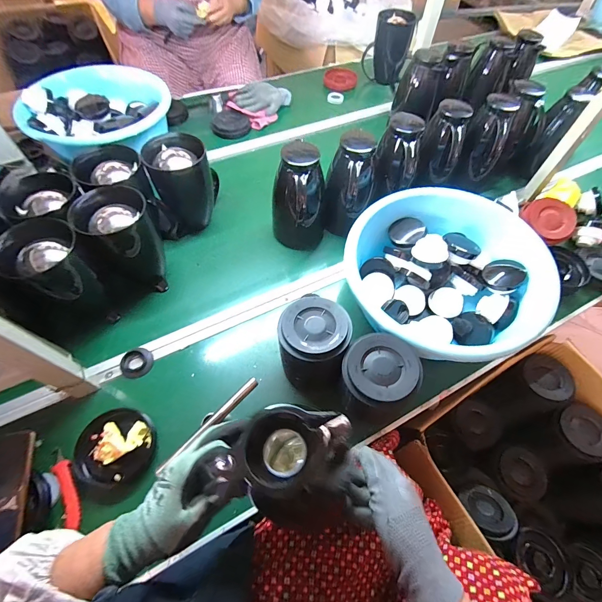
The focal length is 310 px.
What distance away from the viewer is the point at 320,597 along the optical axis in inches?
14.19

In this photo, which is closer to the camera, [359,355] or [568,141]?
[359,355]

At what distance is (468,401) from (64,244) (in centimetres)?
93.9

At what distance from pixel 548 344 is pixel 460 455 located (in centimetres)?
32.4

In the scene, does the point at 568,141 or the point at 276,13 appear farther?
the point at 276,13

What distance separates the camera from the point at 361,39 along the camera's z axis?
116.0 centimetres

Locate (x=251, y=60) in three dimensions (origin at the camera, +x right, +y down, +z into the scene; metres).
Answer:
(-0.173, -0.852, 1.185)

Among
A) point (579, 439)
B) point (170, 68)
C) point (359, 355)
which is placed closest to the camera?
point (359, 355)

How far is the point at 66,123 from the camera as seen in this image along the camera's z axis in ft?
2.563

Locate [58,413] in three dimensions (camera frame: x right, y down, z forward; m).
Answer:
(-0.420, 0.198, 0.545)

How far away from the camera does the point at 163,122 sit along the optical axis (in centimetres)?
84.3

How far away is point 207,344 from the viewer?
2.072ft

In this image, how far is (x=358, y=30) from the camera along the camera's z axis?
3.842 ft

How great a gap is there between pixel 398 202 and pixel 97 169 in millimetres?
593

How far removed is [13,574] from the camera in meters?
0.244

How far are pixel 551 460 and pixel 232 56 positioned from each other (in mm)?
1481

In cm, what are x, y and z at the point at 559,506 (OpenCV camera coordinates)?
(67.6, 53.8, 76.7)

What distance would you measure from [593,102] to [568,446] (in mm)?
723

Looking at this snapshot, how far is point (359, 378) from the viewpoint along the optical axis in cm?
46.7

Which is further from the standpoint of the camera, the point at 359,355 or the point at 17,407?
the point at 17,407

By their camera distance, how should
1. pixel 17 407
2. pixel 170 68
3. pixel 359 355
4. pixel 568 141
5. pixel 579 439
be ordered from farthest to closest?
pixel 170 68 → pixel 568 141 → pixel 579 439 → pixel 17 407 → pixel 359 355

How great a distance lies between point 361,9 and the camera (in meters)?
1.322

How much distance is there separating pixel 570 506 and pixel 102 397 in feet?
3.637
